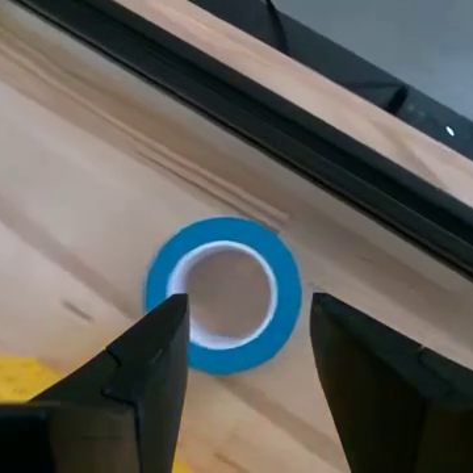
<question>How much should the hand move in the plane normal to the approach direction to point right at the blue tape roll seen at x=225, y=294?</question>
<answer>6 millimeters to the left and 33 millimeters down</answer>
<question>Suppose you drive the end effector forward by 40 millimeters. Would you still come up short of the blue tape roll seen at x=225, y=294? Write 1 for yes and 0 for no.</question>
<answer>1</answer>
